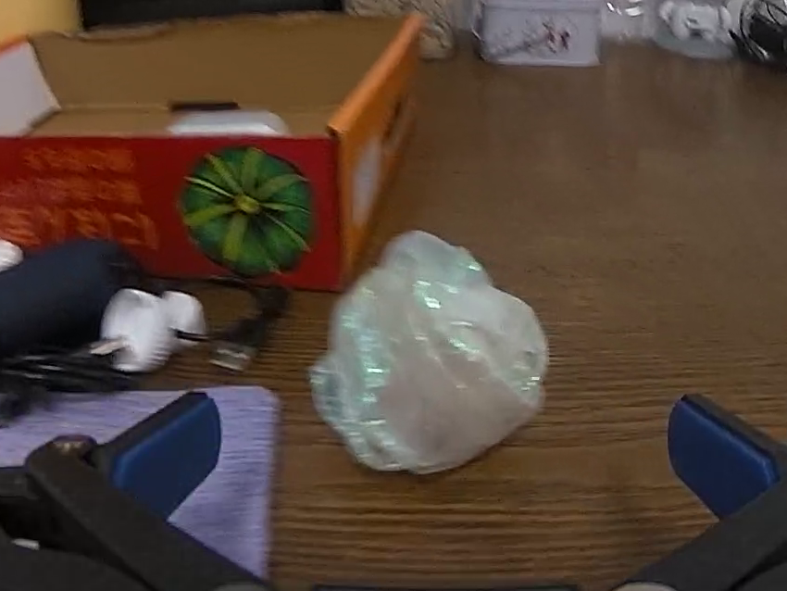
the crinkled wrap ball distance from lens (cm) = 17.8
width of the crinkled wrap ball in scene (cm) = 6.3
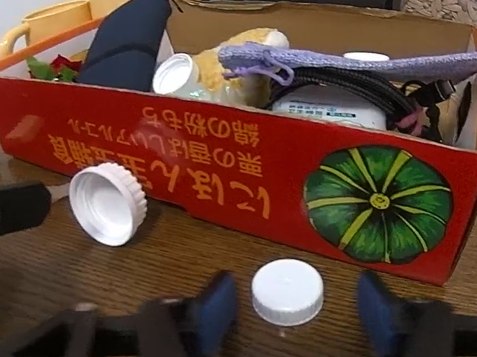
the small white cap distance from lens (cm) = 15.8
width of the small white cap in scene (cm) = 2.9
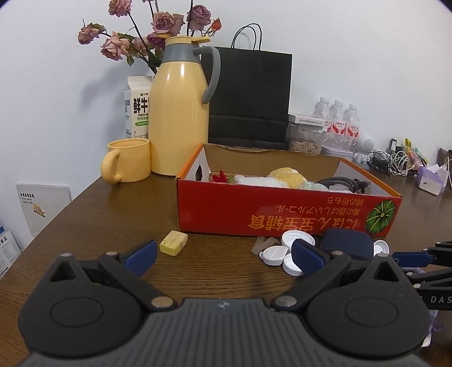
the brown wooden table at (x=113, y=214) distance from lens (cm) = 29.1
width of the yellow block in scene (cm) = 2.5
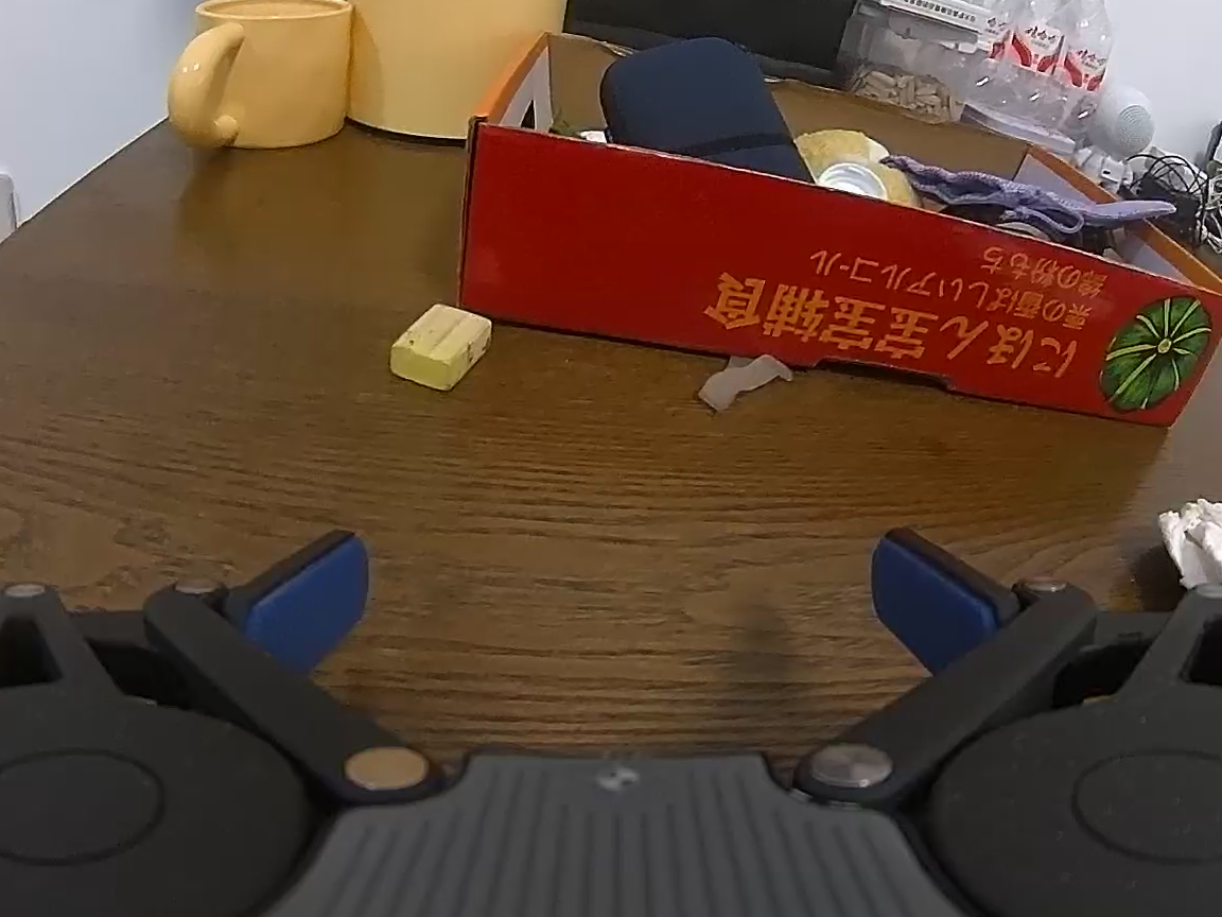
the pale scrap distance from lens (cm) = 27.1
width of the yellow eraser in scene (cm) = 2.6
